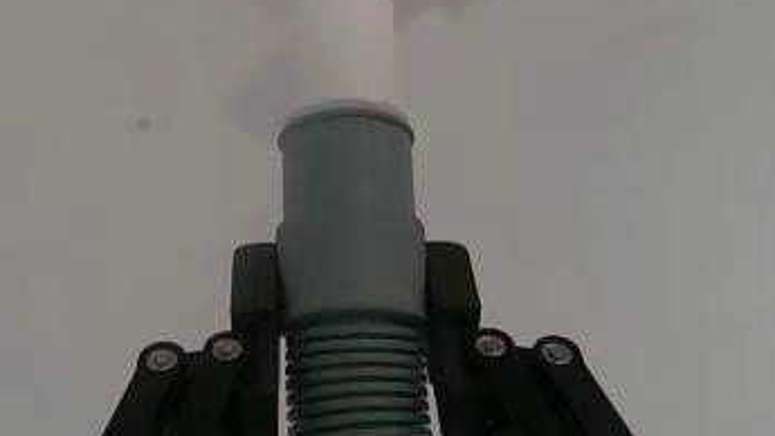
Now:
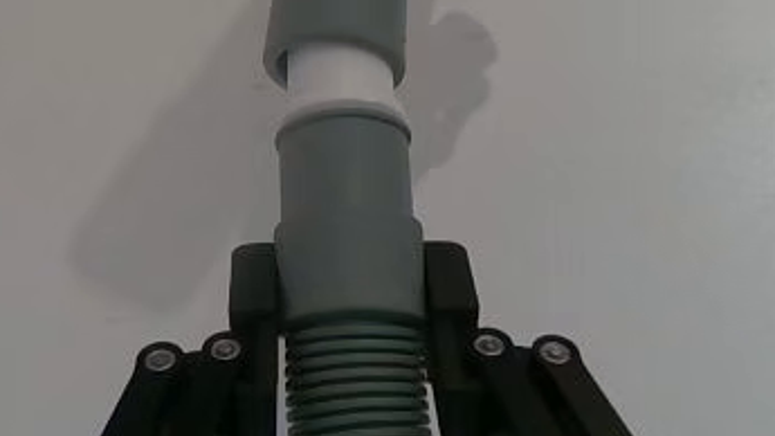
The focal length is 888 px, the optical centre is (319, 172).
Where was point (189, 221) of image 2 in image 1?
hidden
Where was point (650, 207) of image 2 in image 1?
out of view
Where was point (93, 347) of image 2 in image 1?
[272, 227]
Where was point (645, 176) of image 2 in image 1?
out of view
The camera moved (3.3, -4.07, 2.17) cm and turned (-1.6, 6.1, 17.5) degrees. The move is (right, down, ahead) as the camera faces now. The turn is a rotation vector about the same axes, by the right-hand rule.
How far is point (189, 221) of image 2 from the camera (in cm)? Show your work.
Same point in image 1: hidden, so can't triangulate
Depth by eye: about 33.1 cm
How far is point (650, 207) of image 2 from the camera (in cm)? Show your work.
Same point in image 1: out of view, so can't triangulate
Depth by eye: about 29.0 cm
